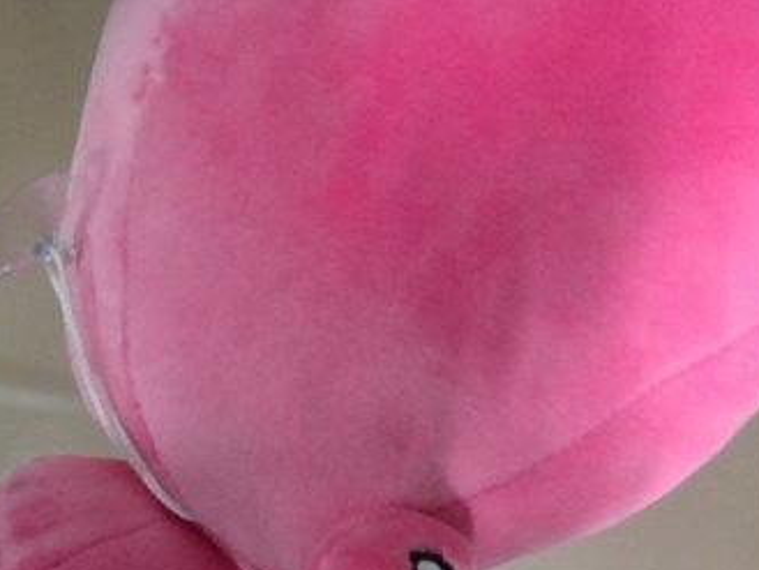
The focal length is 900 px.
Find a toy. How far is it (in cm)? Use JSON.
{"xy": [469, 225], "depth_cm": 14.7}
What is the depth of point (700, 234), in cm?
15.0
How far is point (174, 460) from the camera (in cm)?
15.4
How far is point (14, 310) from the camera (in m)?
0.786
